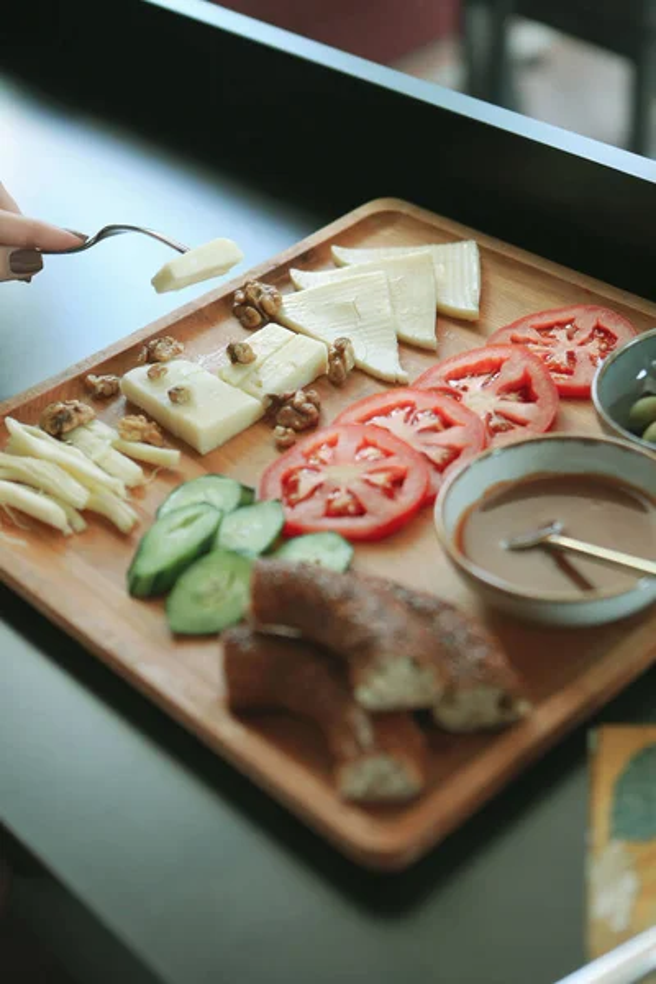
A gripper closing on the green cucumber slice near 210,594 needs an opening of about 29 mm.
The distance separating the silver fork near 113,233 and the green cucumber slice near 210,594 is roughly 268 mm.
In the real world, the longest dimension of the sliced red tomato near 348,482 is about 73 mm.
